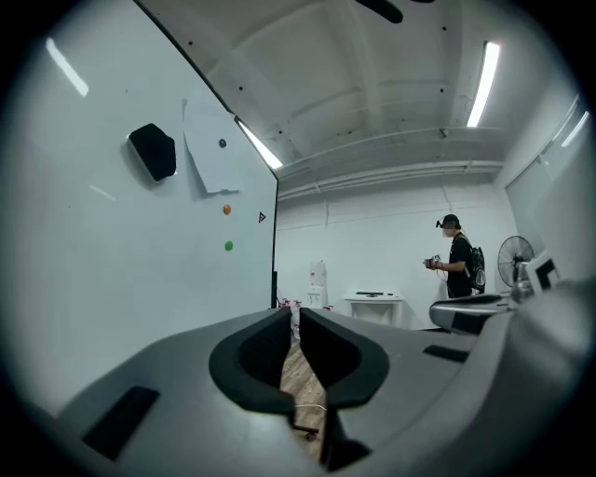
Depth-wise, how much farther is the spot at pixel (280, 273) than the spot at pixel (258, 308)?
Roughly 2.76 m.
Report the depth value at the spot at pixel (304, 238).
Around 3.26 m.
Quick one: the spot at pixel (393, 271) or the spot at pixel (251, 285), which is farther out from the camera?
The spot at pixel (393, 271).
